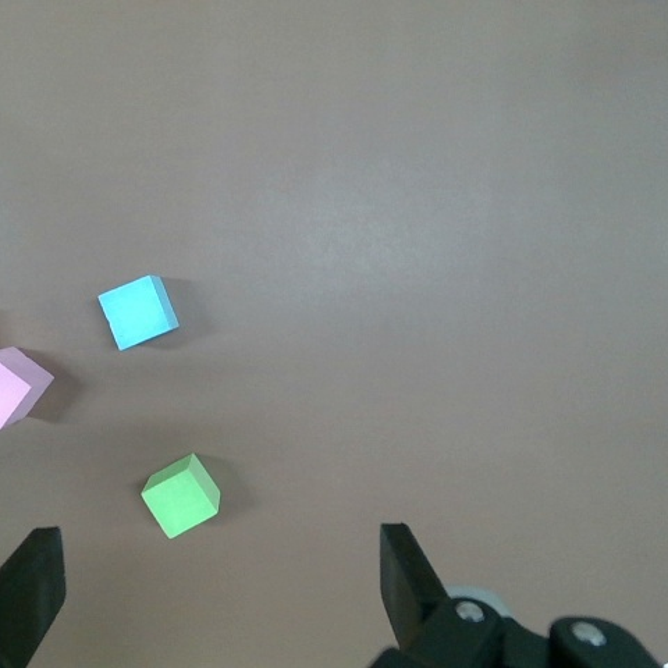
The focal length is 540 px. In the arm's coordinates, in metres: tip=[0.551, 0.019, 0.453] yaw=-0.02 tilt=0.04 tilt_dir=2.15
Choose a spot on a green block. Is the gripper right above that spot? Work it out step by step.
Green block: at (180, 494)
Going straight down, the gripper lands at: (256, 356)
Error right in the picture: about -0.081 m
Error up in the picture: about -0.140 m
Picture right, in the arm's axes = (cos(yaw), sin(yaw)) = (cos(-0.02), sin(-0.02)) = (1.000, -0.020)
Picture up, in the arm's axes = (-sin(yaw), cos(yaw)) = (0.020, 1.000)
Move = error right * picture right + error up * picture up = -0.081 * (1.000, -0.020) + (-0.140) * (0.020, 1.000) = (-0.084, -0.138) m
Goal = tip + move = (0.551, 0.019) + (-0.084, -0.138) = (0.467, -0.119) m
Length of the move = sqrt((-0.084)^2 + (-0.138)^2) = 0.162 m
Lined up (within 0.02 m)? 0.162 >= 0.02, so no
